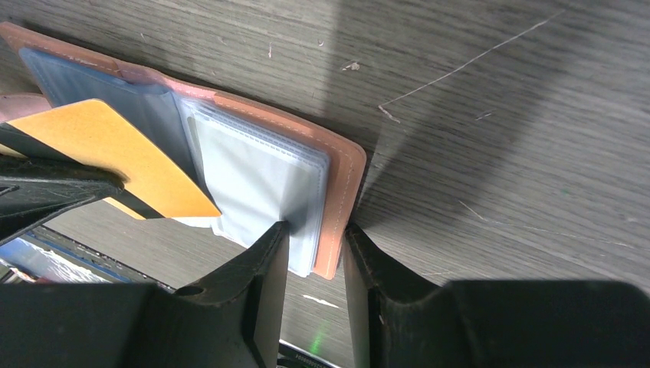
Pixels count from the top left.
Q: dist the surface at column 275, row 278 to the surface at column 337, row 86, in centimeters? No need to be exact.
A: Roughly 6 centimetres.
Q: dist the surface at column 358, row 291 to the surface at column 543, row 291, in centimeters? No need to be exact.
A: Roughly 6 centimetres.
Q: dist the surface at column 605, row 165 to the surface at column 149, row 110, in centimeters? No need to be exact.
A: Roughly 15 centimetres.
